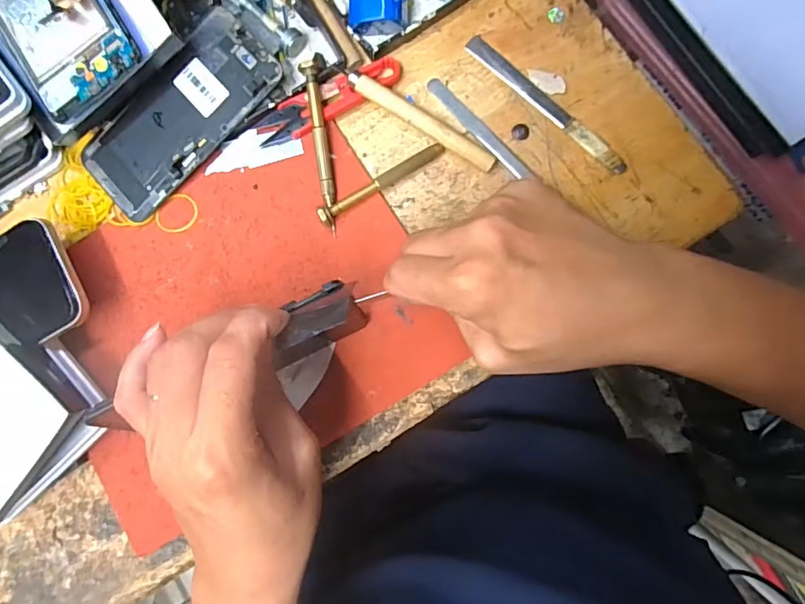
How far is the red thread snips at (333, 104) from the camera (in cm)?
33.2
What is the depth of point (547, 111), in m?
0.323
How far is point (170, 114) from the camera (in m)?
0.331
